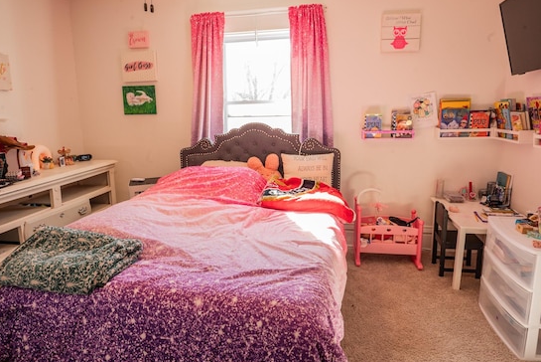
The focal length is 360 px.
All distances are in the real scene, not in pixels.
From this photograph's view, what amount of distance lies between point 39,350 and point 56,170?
6.84ft

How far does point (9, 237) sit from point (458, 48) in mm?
4070

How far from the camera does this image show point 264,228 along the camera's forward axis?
2.32 metres

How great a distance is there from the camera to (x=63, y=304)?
5.19 feet

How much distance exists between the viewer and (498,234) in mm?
2348

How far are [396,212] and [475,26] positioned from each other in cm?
177

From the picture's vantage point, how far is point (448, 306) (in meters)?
2.61

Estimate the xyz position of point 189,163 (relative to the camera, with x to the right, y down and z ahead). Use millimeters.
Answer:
(-828, -177, 3641)

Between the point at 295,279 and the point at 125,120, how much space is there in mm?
3067

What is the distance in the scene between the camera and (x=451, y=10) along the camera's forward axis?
319 cm

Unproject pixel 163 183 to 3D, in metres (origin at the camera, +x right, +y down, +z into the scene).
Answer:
(-0.96, 0.02, 3.20)

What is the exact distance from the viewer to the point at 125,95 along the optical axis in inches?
151

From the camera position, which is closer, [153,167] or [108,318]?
[108,318]

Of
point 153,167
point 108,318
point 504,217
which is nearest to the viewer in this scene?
point 108,318

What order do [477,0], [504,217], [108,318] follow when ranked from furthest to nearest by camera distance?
[477,0]
[504,217]
[108,318]

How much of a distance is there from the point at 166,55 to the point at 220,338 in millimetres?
3095

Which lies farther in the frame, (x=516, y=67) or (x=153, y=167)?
(x=153, y=167)

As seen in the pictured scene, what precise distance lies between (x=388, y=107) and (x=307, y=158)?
2.98ft

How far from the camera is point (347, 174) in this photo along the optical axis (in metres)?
3.59

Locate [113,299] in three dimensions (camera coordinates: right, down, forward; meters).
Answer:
(-0.68, 0.52, 1.56)

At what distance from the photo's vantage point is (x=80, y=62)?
3.89m

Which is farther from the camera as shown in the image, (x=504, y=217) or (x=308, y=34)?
(x=308, y=34)

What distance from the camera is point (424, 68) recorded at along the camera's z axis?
331cm
